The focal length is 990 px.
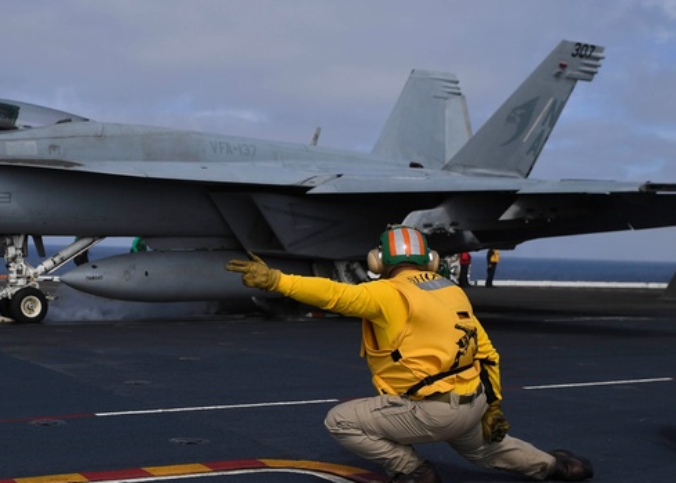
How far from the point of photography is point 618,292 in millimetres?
32228

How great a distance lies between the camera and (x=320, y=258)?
16.7m

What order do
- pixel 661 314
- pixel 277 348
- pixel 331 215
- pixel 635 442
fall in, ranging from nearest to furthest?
pixel 635 442 < pixel 277 348 < pixel 331 215 < pixel 661 314

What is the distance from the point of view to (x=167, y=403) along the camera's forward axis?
7.56 metres

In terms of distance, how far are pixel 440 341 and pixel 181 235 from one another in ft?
37.9

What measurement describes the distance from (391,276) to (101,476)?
1854mm

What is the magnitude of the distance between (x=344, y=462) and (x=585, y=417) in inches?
109

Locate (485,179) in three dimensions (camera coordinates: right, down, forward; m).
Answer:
(2.38, -0.99, 16.73)

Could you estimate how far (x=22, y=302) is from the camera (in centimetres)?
1443

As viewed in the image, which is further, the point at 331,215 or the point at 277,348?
the point at 331,215

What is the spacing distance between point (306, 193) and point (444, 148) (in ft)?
22.3

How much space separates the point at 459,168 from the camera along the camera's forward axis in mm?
20258

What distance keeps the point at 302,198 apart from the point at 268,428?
9817 millimetres

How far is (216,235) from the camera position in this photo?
16388 millimetres

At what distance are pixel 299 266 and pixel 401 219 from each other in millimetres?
1968

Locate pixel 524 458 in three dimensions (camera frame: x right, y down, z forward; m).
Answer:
(1.00, 1.17, 5.39)

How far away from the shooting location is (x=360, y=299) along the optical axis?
15.9ft

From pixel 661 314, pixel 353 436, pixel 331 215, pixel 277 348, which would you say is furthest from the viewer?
pixel 661 314

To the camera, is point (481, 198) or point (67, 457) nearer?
point (67, 457)

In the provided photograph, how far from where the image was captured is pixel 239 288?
15.9 meters

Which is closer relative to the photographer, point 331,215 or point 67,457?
point 67,457

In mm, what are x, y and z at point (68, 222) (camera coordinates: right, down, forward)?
(-4041, -301, 14683)

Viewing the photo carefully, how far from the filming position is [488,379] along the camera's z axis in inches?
203
